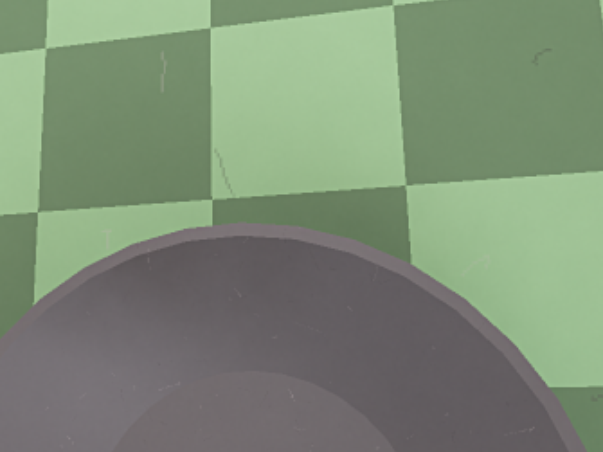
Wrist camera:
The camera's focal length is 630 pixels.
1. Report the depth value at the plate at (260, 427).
~5.9 in
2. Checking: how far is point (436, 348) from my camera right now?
~5.3 in
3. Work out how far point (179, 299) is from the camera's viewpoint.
~5.8 in
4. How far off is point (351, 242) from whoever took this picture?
~5.4 in
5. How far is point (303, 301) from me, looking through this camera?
~5.7 in
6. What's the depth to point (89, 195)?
~6.8 in
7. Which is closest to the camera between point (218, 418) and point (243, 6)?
point (218, 418)
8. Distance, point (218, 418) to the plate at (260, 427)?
~0.4 in
